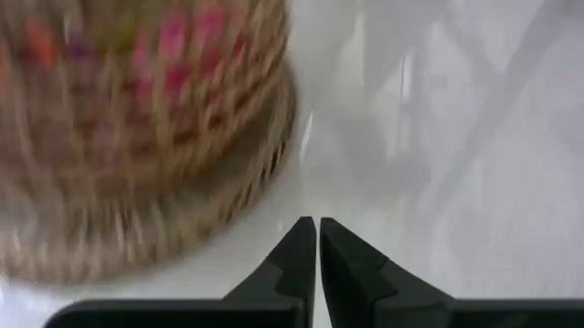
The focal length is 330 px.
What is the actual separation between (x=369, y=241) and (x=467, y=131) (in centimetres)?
15.6

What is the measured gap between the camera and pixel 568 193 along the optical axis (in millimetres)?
276

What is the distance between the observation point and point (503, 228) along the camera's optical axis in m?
0.26

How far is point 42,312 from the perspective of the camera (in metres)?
0.24

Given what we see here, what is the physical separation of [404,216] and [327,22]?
29.9 cm

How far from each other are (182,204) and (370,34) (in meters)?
0.32

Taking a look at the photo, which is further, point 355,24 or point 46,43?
point 355,24

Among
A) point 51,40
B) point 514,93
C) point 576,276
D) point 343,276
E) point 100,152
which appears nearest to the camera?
point 343,276

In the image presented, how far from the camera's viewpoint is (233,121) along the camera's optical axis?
9.37 inches

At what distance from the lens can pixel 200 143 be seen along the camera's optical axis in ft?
0.76

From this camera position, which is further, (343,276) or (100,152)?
(100,152)

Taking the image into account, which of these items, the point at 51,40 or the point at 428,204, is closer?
the point at 51,40

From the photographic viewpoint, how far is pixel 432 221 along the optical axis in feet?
0.88

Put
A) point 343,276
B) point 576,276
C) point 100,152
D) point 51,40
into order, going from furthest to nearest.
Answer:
point 576,276 > point 100,152 > point 51,40 > point 343,276

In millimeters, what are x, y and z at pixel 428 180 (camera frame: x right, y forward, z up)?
(121, 293, -15)

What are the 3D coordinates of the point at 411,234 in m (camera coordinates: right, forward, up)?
(0.096, 0.264, -0.057)

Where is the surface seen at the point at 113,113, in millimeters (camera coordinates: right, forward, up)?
(-104, 190, 29)

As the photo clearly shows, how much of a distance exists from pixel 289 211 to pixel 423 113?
0.577 feet

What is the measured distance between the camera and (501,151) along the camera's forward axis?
1.005 feet

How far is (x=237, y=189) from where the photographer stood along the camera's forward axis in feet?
0.95

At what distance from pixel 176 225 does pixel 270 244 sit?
0.08 m

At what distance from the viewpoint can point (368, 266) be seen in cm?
7.1

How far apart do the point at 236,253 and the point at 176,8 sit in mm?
180
